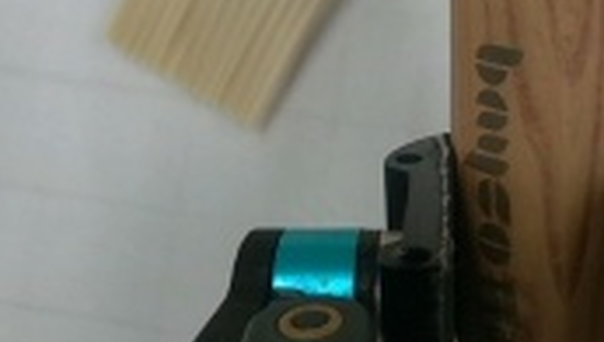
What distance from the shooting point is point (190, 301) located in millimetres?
134

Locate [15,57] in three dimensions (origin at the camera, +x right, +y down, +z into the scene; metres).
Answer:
(-0.048, -0.020, 0.143)

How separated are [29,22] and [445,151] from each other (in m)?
0.085

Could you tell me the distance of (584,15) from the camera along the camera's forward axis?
0.262 feet

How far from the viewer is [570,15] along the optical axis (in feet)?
0.262

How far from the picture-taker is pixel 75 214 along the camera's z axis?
0.139 m

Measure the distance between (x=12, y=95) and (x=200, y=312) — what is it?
0.050 meters

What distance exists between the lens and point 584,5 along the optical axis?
8.0cm

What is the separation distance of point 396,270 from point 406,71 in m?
0.063

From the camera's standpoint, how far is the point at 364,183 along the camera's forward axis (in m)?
0.128

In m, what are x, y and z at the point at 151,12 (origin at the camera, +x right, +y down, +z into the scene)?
(-0.024, -0.027, 0.134)

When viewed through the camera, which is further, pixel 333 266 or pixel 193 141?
pixel 193 141

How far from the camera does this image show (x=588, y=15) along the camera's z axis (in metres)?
0.080

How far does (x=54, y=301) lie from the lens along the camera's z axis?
139 mm

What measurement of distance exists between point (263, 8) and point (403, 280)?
0.070 m

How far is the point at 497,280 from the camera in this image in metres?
0.083

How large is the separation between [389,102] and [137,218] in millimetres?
47

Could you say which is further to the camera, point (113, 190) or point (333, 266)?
point (113, 190)

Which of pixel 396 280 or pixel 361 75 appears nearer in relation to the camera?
pixel 396 280

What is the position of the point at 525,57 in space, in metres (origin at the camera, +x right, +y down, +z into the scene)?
(0.025, -0.013, 0.081)
